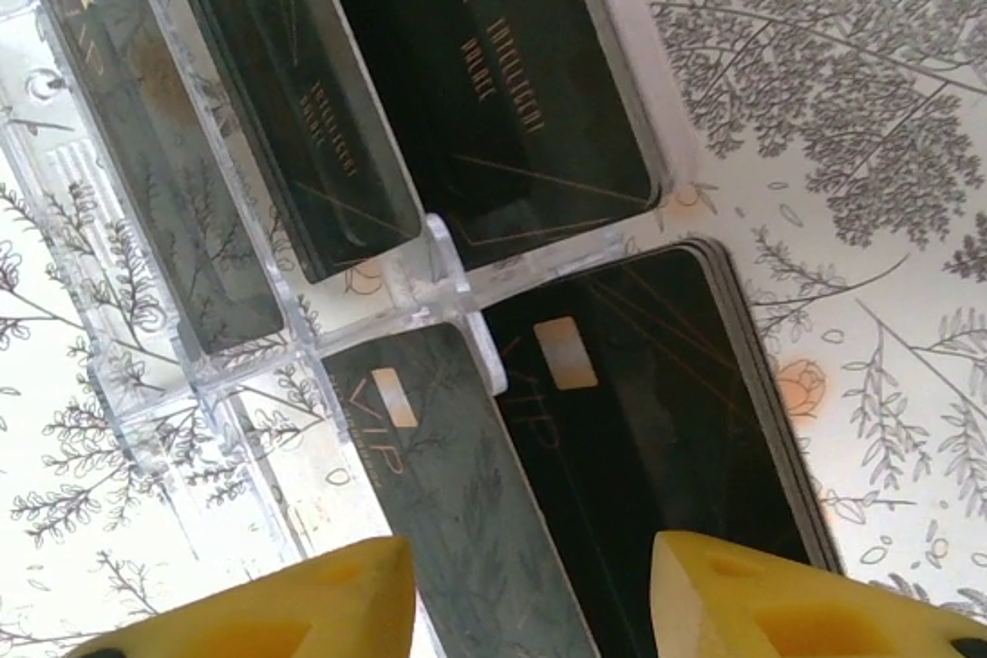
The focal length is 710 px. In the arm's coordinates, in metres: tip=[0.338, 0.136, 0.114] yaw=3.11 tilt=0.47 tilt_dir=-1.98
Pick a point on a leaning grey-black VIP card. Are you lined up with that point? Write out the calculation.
Leaning grey-black VIP card: pixel (467, 534)
Where the gripper would land: (516, 531)
Offset right in the image ~ -0.006 m
Offset up in the image ~ -0.004 m
Image right, in the arm's axes = (cos(yaw), sin(yaw)) = (cos(3.11), sin(3.11)) = (-1.000, 0.032)
Image up, in the arm's axes = (-sin(yaw), cos(yaw)) = (-0.032, -1.000)
Move = offset right * image right + offset up * image up = -0.006 * (-1.000, 0.032) + (-0.004) * (-0.032, -1.000) = (0.006, 0.004) m
Target = tip + move = (0.338, 0.136) + (0.006, 0.004) = (0.344, 0.140) m
Distance to move = sqrt(0.006**2 + 0.004**2) = 0.007 m
Lined up (within 0.02 m)? 0.007 < 0.02, so yes
